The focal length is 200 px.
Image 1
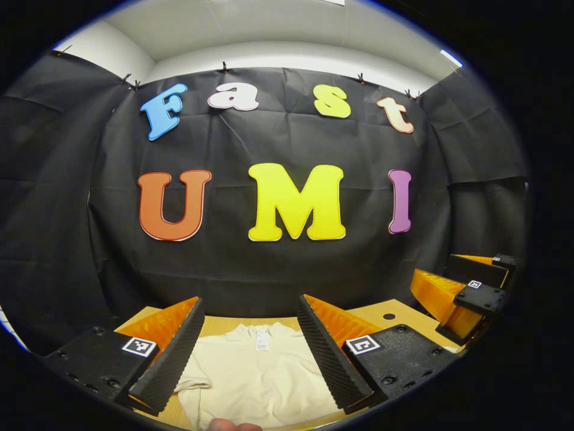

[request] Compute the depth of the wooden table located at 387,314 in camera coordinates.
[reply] Approximately 57.0 centimeters.
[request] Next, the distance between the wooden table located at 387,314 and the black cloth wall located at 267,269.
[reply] Approximately 52.1 centimeters.
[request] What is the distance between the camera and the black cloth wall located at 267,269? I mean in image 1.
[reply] Approximately 62.7 centimeters.
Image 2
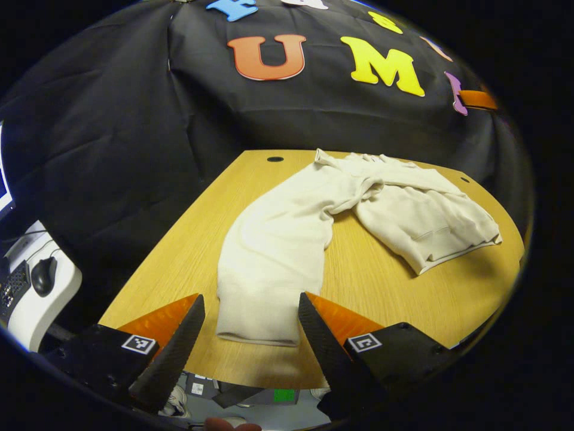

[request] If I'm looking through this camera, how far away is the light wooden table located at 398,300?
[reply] Approximately 16.5 centimeters.
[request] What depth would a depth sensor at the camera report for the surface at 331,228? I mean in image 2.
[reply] Approximately 26.0 centimeters.
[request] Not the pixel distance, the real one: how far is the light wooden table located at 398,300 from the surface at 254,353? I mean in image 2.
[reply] Approximately 15.9 centimeters.
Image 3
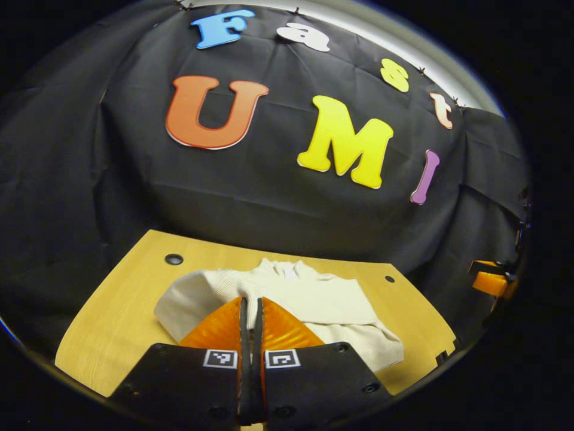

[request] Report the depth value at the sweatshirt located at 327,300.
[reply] Approximately 44.8 centimeters.
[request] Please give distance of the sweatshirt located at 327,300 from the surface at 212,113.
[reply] Approximately 68.3 centimeters.
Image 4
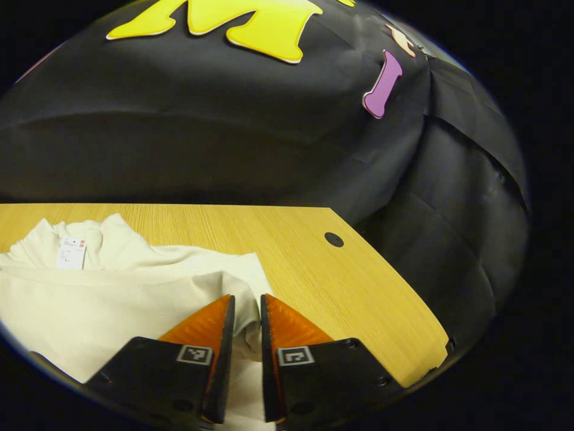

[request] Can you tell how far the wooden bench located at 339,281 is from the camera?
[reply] Approximately 29.0 centimeters.
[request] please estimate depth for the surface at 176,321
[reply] Approximately 12.8 centimeters.
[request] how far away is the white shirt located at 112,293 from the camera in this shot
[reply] Approximately 11.6 centimeters.
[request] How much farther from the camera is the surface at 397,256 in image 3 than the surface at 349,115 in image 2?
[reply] 22.6 centimeters.
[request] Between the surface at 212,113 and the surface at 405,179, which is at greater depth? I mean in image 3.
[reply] The surface at 405,179.
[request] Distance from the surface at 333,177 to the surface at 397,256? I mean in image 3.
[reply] Approximately 58.2 centimeters.
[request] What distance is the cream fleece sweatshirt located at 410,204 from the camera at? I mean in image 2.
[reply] Approximately 27.7 centimeters.
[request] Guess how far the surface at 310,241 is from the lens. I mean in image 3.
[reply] Approximately 68.6 centimeters.
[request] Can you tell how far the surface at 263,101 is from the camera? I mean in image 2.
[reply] Approximately 59.2 centimeters.
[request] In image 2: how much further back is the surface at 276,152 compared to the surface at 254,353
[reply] Approximately 53.3 centimeters.
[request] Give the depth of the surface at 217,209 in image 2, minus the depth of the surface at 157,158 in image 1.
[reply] -27.6 centimeters.
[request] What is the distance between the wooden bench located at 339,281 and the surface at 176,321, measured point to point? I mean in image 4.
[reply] Approximately 24.7 centimeters.
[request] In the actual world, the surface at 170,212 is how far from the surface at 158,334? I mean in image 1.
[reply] Approximately 63.9 centimeters.
